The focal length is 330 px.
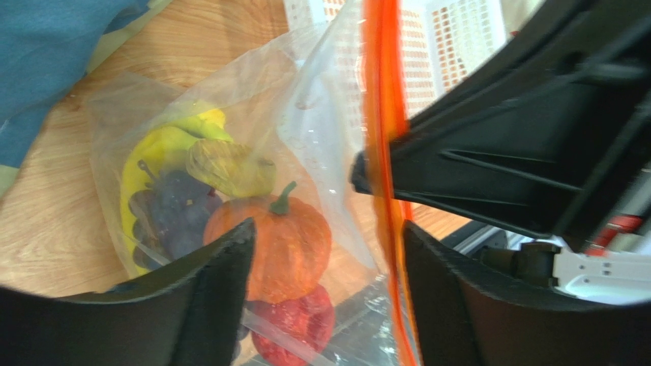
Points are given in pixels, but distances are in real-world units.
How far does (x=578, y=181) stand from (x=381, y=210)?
69mm

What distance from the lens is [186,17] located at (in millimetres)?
315

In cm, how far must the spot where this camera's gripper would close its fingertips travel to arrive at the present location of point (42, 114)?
22.9

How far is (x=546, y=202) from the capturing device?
12.7 cm

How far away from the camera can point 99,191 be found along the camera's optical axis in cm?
26.6

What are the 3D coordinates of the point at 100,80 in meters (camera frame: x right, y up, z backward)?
(-0.190, 0.088, -0.271)

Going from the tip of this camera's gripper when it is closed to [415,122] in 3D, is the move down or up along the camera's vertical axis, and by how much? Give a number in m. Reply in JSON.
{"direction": "up", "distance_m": 0.043}

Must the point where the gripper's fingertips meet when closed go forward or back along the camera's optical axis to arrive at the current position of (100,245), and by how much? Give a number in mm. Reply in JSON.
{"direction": "forward", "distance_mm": 118}

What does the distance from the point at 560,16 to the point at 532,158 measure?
4.8 centimetres

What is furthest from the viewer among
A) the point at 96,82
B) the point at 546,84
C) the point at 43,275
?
the point at 96,82

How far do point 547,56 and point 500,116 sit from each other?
2.2 cm

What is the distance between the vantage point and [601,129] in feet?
0.35

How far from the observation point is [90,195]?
26.4cm

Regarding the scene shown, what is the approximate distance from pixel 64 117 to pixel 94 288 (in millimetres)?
138

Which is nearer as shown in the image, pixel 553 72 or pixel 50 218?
pixel 553 72

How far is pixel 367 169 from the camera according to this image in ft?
0.42

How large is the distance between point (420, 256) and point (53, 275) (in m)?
0.28

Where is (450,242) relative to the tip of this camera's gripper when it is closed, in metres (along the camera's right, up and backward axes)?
(0.207, -0.077, -0.417)

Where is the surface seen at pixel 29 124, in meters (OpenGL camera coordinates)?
(-0.206, 0.042, -0.224)

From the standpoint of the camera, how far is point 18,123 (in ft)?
0.71

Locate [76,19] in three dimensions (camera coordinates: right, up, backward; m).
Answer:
(-0.144, 0.095, -0.185)

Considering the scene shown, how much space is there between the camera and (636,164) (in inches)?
3.92

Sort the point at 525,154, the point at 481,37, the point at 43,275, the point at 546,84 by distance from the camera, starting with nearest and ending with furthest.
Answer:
the point at 546,84 < the point at 525,154 < the point at 43,275 < the point at 481,37

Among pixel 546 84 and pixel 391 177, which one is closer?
pixel 546 84

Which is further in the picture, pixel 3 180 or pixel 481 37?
pixel 481 37

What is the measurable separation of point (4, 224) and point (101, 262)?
66 mm

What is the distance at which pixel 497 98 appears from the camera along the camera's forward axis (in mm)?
108
